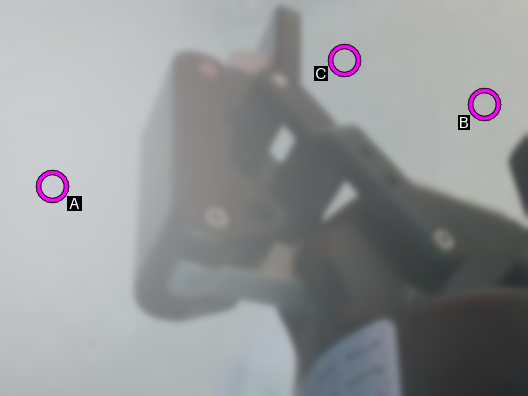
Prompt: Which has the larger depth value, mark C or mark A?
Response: Mark A

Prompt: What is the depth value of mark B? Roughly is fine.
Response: 49 cm

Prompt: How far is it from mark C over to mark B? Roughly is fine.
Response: 10 cm

